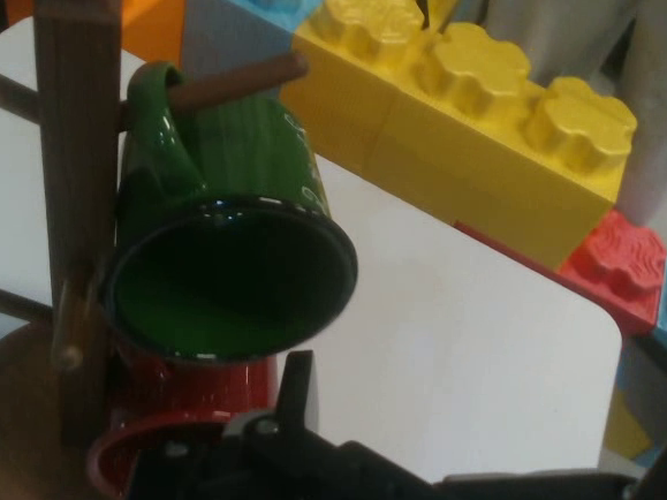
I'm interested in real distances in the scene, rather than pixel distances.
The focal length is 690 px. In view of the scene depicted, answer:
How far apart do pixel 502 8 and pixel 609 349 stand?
0.559m

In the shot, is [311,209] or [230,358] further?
[230,358]

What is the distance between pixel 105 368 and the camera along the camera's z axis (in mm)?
341

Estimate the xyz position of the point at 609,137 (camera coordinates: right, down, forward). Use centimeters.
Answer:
(33.3, -13.6, 84.1)

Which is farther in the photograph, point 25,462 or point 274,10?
point 274,10

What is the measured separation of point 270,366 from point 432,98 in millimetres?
590

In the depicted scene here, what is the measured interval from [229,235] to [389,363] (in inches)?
9.31

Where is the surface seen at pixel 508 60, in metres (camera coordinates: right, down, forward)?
(0.222, -0.241, 0.884)

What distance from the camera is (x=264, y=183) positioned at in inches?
9.15

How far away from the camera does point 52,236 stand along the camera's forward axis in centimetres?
25.6

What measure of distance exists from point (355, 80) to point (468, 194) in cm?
21.2

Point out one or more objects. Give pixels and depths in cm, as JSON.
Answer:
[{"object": "wooden mug tree", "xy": [77, 190], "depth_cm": 23.7}]

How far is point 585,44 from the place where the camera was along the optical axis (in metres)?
0.988

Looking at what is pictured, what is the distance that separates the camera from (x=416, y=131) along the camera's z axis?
89.4cm

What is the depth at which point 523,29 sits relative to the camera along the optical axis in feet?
3.104

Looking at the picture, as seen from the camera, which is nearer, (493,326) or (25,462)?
(25,462)

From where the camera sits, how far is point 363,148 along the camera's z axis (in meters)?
0.945

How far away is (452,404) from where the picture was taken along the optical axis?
506 mm
